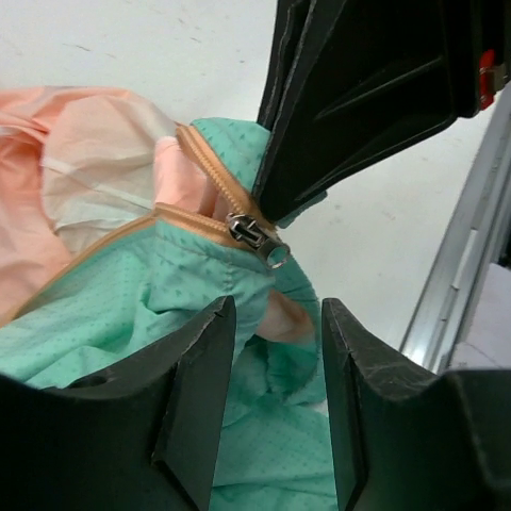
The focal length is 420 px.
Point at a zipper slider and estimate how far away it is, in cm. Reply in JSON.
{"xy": [265, 244], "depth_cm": 14.5}
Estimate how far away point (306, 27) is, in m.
0.131
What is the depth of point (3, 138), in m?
0.374
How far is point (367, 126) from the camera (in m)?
0.149
